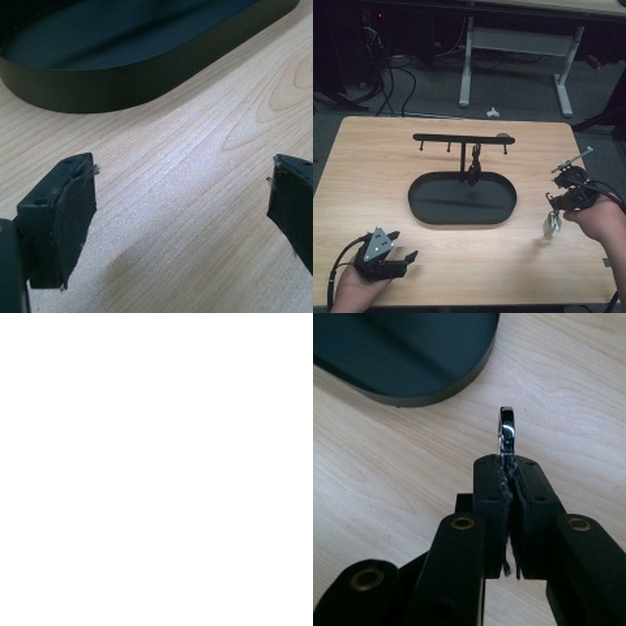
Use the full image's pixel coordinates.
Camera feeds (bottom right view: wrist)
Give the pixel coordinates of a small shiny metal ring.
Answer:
(505, 430)

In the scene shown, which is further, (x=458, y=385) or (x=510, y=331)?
(x=510, y=331)

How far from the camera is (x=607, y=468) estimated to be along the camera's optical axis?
0.243 m

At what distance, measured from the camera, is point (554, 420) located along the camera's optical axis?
0.245 meters

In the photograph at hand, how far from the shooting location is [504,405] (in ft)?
0.805

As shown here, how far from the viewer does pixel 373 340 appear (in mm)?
247

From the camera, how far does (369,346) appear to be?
246 mm

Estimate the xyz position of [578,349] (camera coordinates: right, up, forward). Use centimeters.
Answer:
(9.8, 10.8, 24.9)

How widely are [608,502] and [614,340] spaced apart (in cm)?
14.6

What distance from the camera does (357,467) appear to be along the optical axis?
0.243 metres

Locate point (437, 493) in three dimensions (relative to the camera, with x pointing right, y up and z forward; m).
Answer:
(-0.027, -0.020, 0.242)

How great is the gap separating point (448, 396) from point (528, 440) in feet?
0.257

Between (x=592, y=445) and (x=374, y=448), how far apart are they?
18.8cm

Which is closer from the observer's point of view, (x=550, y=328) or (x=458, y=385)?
(x=458, y=385)

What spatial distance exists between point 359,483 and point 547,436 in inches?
6.50

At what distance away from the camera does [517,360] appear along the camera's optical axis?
248 mm

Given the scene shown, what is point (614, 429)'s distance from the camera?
24.5 cm
